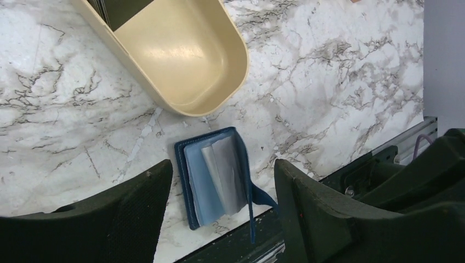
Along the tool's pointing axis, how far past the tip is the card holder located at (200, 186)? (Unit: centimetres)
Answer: About 4.2 cm.
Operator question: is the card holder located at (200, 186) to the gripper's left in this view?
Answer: Yep.
